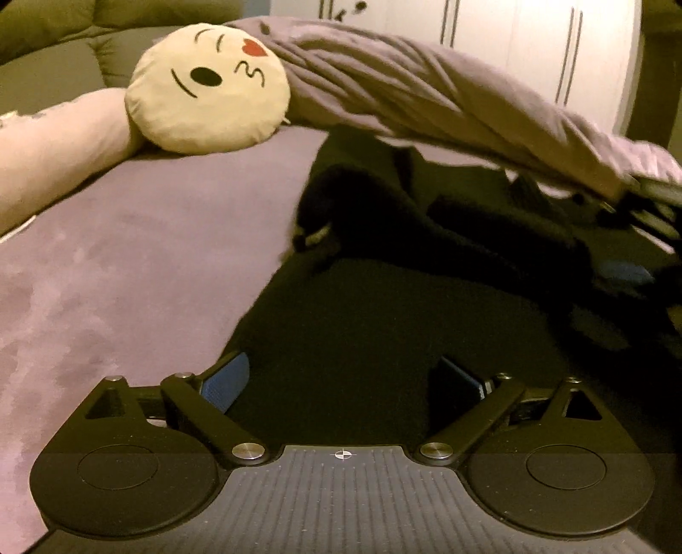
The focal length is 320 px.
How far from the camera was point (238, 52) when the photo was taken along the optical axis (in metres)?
0.398

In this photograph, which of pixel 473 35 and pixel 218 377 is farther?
pixel 473 35

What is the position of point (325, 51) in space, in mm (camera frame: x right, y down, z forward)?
(-39, -453, 504)

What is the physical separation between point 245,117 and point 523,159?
1.557 feet

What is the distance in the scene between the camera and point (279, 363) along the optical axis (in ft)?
0.455

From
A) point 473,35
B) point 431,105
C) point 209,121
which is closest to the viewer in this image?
point 209,121

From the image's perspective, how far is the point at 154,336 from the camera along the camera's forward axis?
161mm

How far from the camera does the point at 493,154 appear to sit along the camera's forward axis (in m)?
0.519

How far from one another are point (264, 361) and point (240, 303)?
0.207 ft

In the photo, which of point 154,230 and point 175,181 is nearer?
point 154,230

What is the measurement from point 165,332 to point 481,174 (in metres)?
0.385

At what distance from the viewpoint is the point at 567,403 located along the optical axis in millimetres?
74

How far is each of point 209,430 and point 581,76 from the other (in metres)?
2.426

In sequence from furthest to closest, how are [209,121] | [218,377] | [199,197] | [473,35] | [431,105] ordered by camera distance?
1. [473,35]
2. [431,105]
3. [209,121]
4. [199,197]
5. [218,377]

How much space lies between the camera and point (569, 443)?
2.10 inches

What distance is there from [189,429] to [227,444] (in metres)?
0.017

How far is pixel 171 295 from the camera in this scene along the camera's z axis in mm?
188

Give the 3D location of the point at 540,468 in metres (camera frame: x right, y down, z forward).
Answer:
(0.040, 0.038, 0.049)

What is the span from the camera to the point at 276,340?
0.480 ft

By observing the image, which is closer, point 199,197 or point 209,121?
point 199,197

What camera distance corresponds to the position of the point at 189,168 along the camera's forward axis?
34.8 centimetres

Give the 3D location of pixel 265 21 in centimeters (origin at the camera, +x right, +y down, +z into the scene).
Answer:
(-20.0, -66.3, 58.8)

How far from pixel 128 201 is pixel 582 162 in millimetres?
668
